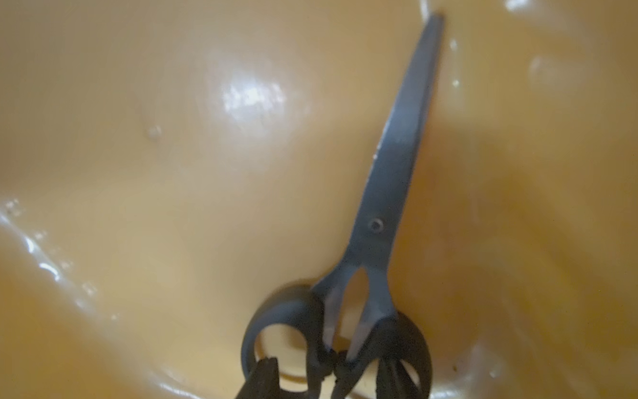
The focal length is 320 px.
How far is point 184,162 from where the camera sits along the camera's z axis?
0.088 metres

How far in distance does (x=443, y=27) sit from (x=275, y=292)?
82 millimetres

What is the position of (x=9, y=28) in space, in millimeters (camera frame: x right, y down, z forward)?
(-75, -39, 79)

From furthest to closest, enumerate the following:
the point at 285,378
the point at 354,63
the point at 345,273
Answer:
the point at 285,378
the point at 345,273
the point at 354,63

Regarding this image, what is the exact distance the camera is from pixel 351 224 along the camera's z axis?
0.090 metres

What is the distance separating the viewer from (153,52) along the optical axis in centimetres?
7.7

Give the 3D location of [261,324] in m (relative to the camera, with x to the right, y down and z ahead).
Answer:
(-0.018, 0.037, 0.106)

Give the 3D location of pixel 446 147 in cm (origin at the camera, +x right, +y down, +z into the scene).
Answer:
(3.1, -1.2, 7.7)

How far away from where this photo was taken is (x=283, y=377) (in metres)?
0.118

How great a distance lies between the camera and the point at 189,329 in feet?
0.382

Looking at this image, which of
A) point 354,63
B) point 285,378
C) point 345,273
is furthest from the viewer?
point 285,378

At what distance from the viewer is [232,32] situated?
71mm

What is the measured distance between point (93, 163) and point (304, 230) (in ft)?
0.203

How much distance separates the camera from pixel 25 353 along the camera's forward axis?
10.9cm

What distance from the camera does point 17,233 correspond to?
107 mm

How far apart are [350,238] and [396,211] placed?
1.5 cm

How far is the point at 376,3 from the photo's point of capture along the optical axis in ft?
0.210

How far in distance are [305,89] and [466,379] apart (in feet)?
0.320

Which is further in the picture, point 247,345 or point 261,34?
point 247,345

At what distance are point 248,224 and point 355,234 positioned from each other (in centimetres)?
3.1

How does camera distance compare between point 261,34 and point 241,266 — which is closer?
point 261,34

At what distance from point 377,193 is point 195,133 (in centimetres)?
4.9

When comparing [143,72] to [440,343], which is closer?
[143,72]
